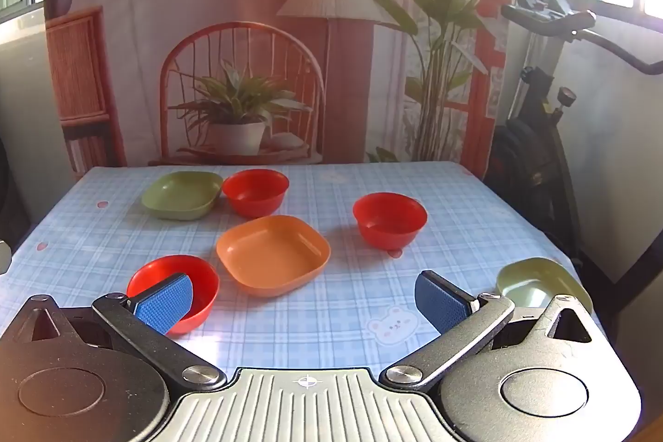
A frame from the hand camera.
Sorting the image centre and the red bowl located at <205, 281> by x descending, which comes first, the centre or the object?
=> The centre
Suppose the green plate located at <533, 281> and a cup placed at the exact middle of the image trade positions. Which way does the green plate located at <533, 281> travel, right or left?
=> Left
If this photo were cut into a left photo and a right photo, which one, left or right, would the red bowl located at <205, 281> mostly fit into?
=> Left
